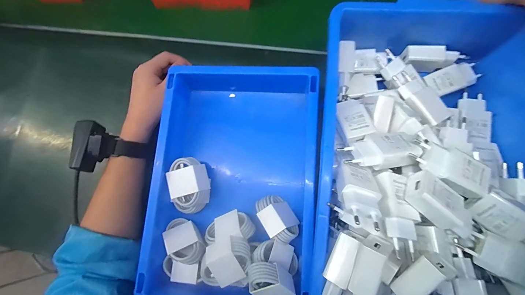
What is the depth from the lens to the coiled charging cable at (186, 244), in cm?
31.0
